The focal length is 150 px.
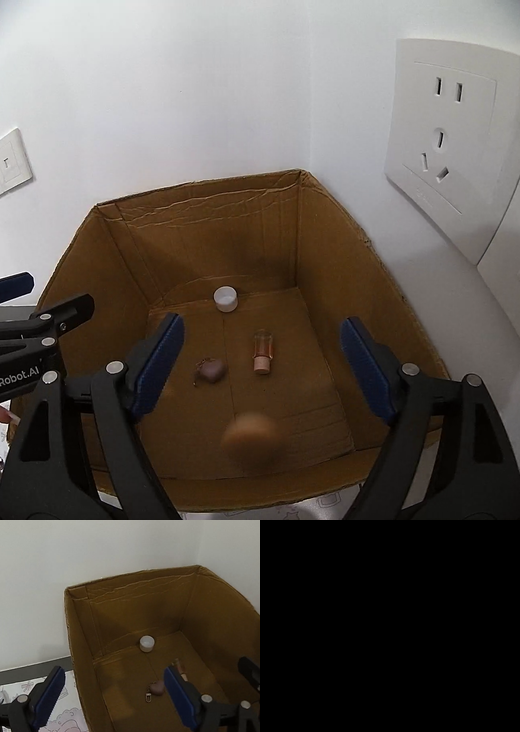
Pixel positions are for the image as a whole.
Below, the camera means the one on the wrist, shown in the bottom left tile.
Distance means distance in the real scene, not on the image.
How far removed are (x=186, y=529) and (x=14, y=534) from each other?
296 millimetres

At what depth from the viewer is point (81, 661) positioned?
17.1cm

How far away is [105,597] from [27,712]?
222 millimetres

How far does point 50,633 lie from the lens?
0.996ft

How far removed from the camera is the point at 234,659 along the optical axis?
9.97 inches

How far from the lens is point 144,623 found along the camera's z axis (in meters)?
0.350

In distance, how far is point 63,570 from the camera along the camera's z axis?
0.219 meters

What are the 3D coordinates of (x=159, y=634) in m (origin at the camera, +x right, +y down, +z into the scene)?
(0.080, 0.023, 0.405)

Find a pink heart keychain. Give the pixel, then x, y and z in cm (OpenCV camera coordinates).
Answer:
[156, 687], at (6.0, 13.2, 30.2)

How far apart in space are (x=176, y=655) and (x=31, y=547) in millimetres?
388

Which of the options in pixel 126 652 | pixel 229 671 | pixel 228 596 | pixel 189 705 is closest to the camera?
pixel 189 705

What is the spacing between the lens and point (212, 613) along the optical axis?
0.949 feet

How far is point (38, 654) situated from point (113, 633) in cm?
21.5

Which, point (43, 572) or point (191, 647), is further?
point (191, 647)

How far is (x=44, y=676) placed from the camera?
1.110 feet

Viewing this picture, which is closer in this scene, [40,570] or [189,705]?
[189,705]

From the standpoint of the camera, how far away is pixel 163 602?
0.325 m

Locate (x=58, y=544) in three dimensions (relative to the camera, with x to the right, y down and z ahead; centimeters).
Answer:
(-10.4, -12.3, 18.3)
